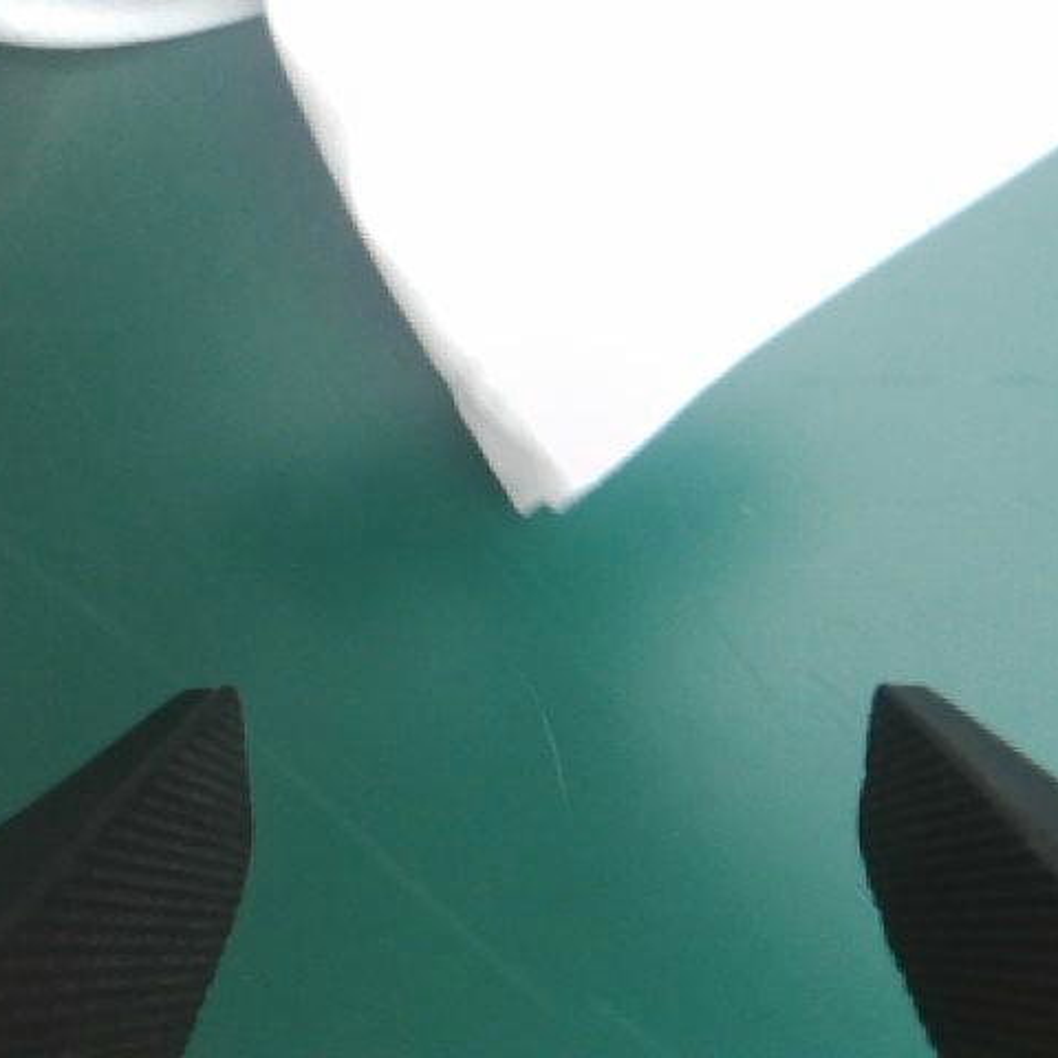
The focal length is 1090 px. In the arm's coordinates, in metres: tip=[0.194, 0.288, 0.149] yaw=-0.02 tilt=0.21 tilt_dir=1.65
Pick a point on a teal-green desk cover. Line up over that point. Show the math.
Teal-green desk cover: pixel (153, 452)
Going straight down, the gripper lands at: (550, 609)
Offset right in the picture ≈ -0.066 m
Offset up in the picture ≈ 0.026 m
Picture right, in the arm's axes = (cos(yaw), sin(yaw)) = (cos(-0.02), sin(-0.02)) = (1.000, -0.020)
Picture up, in the arm's axes = (-sin(yaw), cos(yaw)) = (0.020, 1.000)
Move = offset right · picture right + offset up · picture up = -0.066 · (1.000, -0.020) + 0.026 · (0.020, 1.000) = (-0.065, 0.027) m
Target = tip + move = (0.194, 0.288) + (-0.065, 0.027) = (0.129, 0.315) m
Length of the move = √((-0.065)² + 0.027²) = 0.070 m
Lined up to begin with (within 0.02 m)? 0.070 ≥ 0.02, so no
